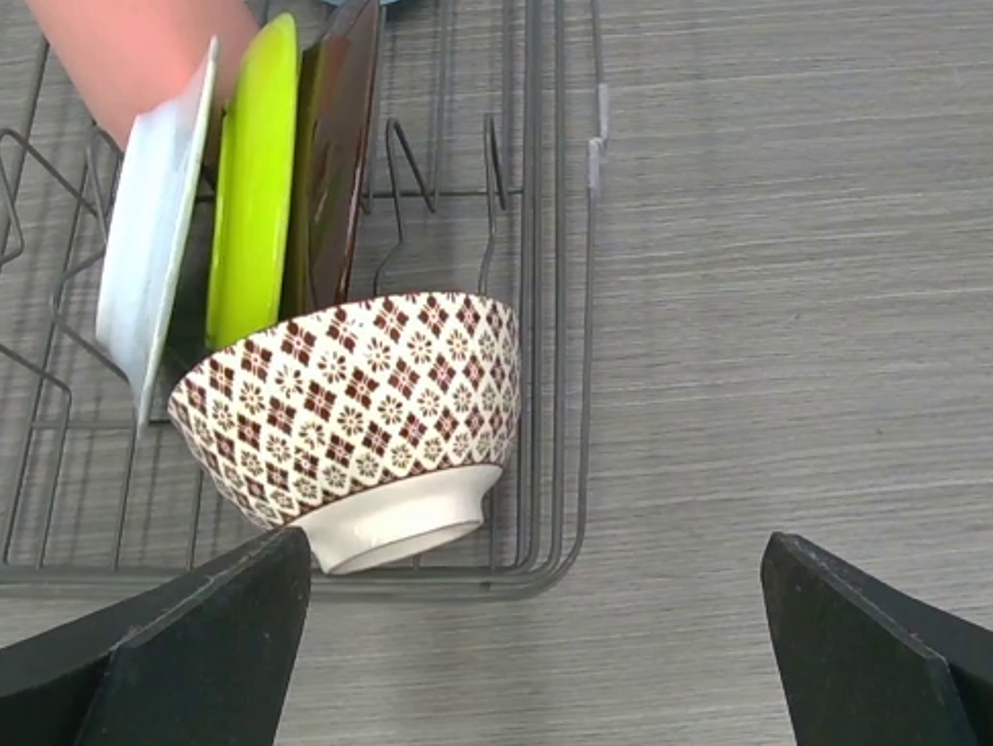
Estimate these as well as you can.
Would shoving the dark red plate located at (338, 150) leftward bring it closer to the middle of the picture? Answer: No.
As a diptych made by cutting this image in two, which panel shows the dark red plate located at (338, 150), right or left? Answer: Left.
